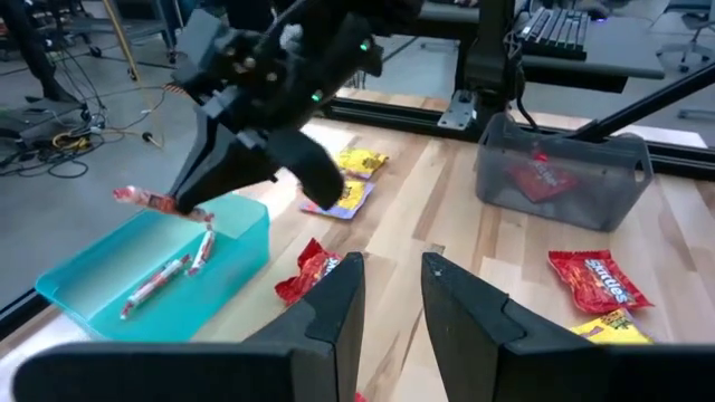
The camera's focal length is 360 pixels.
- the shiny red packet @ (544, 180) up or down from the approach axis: down
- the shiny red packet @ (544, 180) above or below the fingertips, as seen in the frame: above
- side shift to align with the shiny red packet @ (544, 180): 0.215 metres right
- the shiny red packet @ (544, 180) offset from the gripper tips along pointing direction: 0.331 metres
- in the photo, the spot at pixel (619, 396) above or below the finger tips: below
